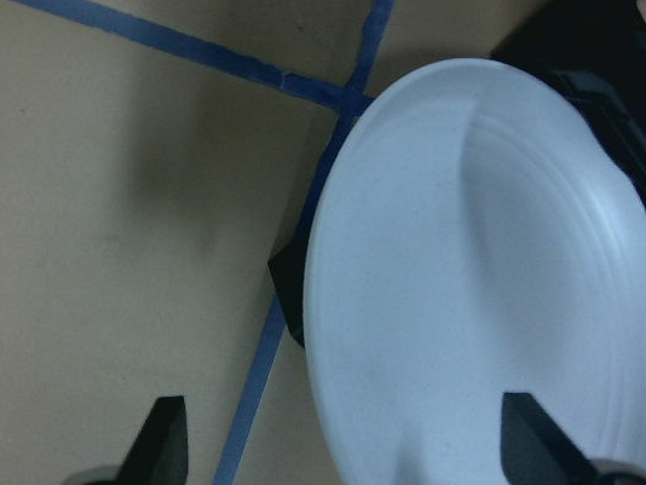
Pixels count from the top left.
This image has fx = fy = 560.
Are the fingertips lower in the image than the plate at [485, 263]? Yes.
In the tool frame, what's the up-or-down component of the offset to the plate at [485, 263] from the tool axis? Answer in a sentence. In tool coordinates, the vertical delta from the gripper's pointing axis to the plate is 2.5 centimeters up.
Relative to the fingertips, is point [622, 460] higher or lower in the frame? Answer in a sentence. Point [622, 460] is lower in the frame.
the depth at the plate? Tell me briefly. The plate sits 24.5 centimeters from the camera.
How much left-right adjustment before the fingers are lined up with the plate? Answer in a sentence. With respect to the gripper tips, the lateral displacement of the plate is 6.9 centimeters right.
